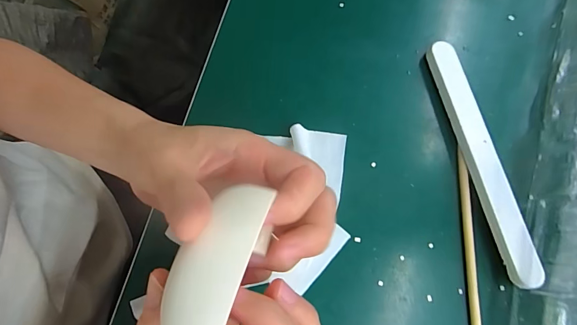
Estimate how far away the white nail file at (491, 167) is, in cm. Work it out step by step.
Opposite edges: (435, 43), (532, 289)
Real size ~ 17.8 cm
Size in pixels = sqrt((532 - 435)**2 + (289 - 43)**2) = 264 px
Focal length ~ 350 px
Depth = focal length * real size / size in pixels = 350 * 17.8 / 264 = 23.6 cm
